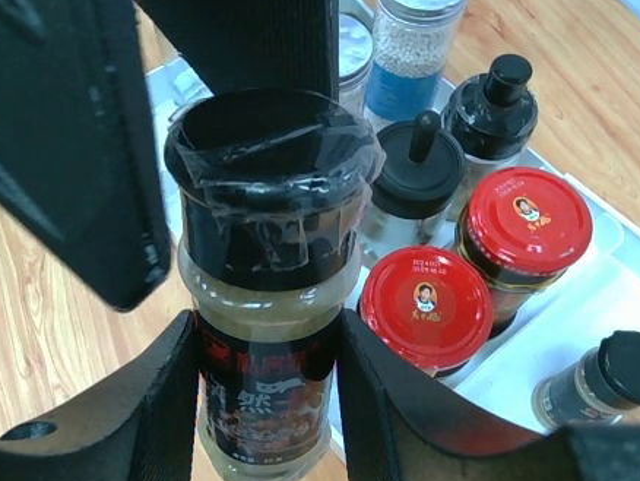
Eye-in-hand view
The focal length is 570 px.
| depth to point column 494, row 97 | 0.368 m. |
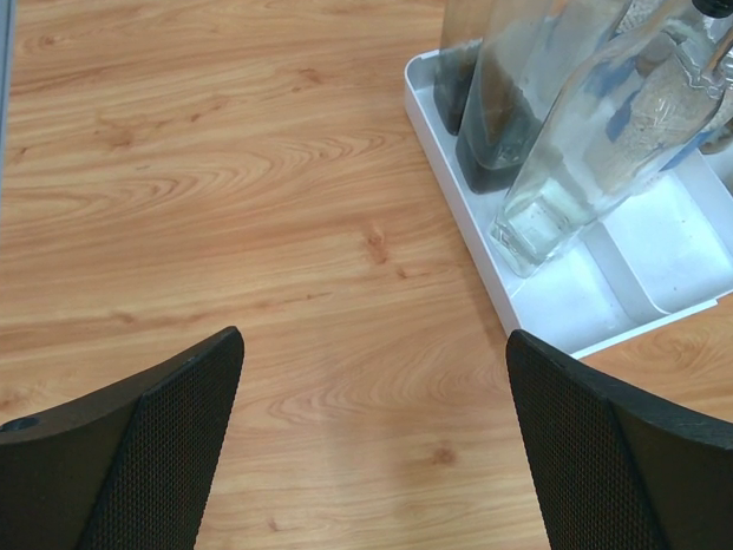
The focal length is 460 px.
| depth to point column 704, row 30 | 0.154 m. |
